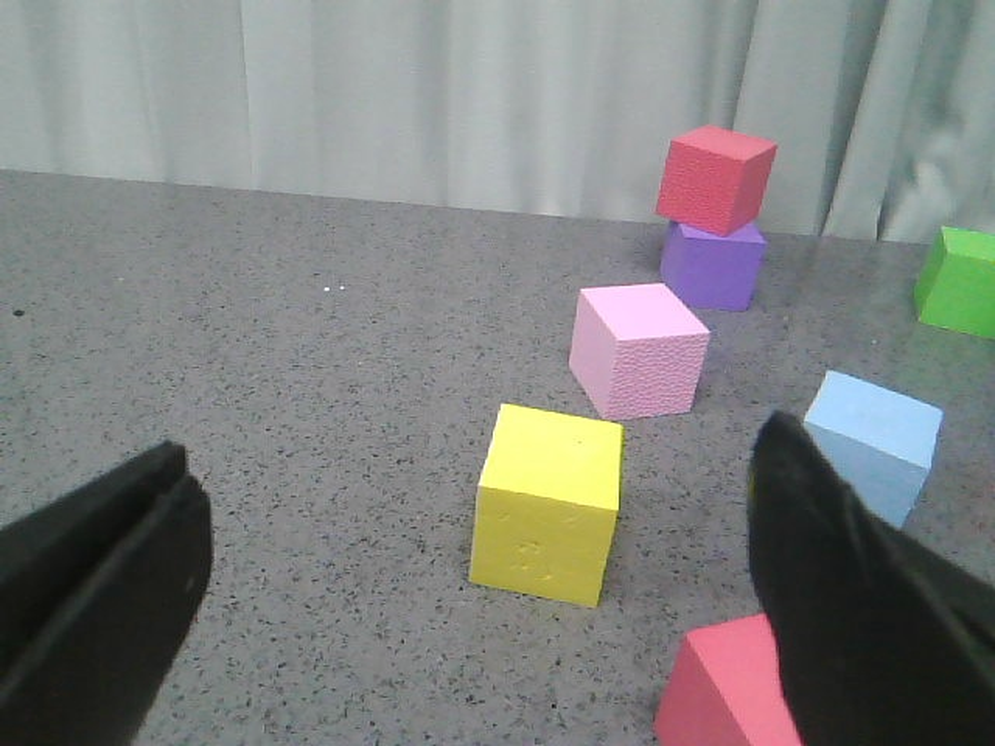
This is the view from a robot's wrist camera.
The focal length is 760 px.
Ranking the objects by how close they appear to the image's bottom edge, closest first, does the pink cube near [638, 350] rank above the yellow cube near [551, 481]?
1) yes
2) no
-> 2)
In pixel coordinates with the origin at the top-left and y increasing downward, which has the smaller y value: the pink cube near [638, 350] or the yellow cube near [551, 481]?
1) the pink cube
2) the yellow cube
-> 1)
